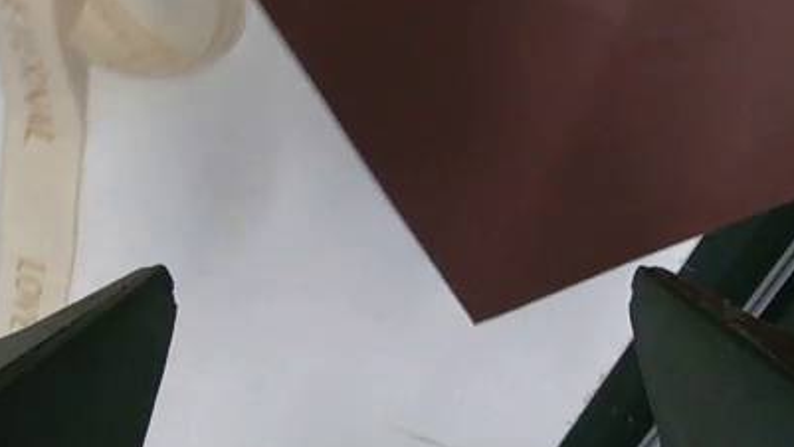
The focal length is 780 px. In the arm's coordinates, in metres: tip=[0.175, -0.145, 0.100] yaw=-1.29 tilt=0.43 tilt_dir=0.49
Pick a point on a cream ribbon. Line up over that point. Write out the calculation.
Cream ribbon: at (58, 20)
Going straight down, the gripper lands at: (432, 116)
Offset right in the image ~ -0.109 m
Offset up in the image ~ 0.027 m
Image right, in the arm's axes = (cos(yaw), sin(yaw)) = (cos(-1.29), sin(-1.29)) = (0.277, -0.961)
Image up, in the arm's axes = (-sin(yaw), cos(yaw)) = (0.961, 0.277)
Move = offset right * image right + offset up * image up = -0.109 * (0.277, -0.961) + 0.027 * (0.961, 0.277) = (-0.004, 0.112) m
New position = tip + move = (0.175, -0.145) + (-0.004, 0.112) = (0.171, -0.033) m
Length of the move = sqrt((-0.004)**2 + 0.112**2) = 0.112 m
Lined up already (within 0.02 m)? 0.112 >= 0.02, so no
